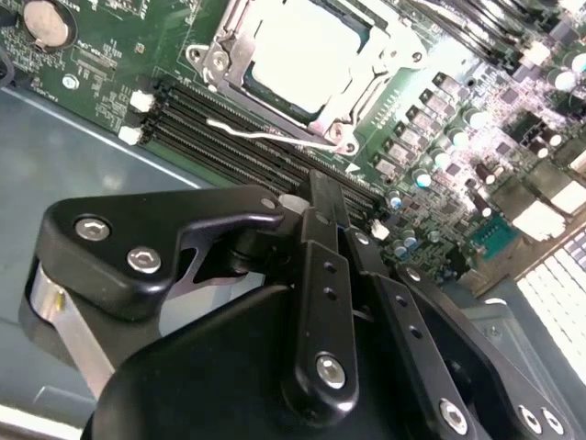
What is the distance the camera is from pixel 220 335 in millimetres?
68

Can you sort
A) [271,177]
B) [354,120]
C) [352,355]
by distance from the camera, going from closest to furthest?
[352,355] → [354,120] → [271,177]

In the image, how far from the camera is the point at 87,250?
2.65 inches

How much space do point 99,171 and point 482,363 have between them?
7.09 inches

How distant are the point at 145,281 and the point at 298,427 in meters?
0.037

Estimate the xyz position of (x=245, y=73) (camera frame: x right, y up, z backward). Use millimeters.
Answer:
(-23, 72, -179)

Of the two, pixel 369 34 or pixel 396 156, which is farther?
pixel 396 156

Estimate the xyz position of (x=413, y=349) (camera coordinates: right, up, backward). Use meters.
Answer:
(0.025, -0.027, -0.076)

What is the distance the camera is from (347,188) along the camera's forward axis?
0.702 ft

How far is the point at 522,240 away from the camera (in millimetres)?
213

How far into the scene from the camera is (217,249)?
10.7 cm

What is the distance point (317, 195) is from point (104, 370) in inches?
3.66

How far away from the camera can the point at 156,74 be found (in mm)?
186

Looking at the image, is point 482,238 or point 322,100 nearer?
point 322,100

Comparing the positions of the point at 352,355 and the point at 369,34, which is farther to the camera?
the point at 369,34

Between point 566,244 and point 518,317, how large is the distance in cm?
4.5

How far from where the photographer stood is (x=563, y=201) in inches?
7.35

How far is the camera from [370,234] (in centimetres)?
21.7

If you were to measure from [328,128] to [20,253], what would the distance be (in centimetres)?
14.6

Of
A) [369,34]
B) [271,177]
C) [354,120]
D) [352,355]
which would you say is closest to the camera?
[352,355]

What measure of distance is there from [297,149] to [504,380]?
0.152m

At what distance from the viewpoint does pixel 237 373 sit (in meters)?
0.063

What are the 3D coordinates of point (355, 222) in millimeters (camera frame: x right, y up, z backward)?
(39, -2, -226)
